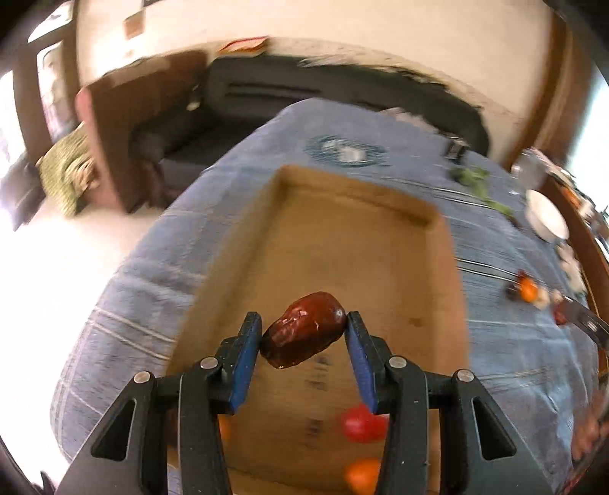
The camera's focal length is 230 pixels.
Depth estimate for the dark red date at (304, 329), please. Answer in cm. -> 10.5
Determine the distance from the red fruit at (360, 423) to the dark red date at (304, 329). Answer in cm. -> 7.8
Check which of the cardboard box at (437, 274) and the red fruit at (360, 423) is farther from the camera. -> cardboard box
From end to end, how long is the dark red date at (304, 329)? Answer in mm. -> 46
